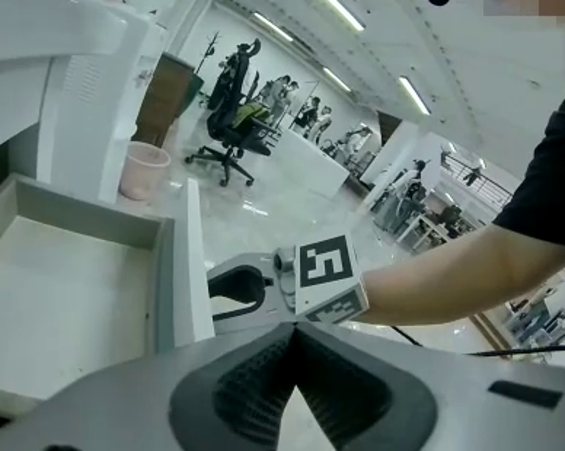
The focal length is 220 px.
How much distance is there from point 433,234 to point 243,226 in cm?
435.4

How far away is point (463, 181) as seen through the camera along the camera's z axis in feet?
14.823

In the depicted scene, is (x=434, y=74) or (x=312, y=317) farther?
(x=434, y=74)

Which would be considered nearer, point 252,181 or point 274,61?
point 252,181

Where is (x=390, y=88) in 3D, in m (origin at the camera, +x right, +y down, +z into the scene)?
(2.672, -3.419, 4.537)

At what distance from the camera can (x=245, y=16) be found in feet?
13.185

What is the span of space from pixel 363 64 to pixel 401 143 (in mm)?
2141

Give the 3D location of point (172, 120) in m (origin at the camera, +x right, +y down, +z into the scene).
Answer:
(-0.824, -0.779, 1.451)

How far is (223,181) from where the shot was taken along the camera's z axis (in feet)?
6.458

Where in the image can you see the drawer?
[45, 297]

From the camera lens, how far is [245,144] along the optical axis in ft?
6.024

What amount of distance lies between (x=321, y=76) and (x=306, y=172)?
348.3 centimetres

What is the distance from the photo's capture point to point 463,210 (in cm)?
446.0

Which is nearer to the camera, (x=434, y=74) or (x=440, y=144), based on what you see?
(x=434, y=74)

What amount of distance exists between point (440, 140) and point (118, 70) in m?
6.208

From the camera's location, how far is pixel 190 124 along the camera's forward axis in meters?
2.868

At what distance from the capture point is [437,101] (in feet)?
12.076

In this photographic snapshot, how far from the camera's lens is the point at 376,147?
194.80 inches
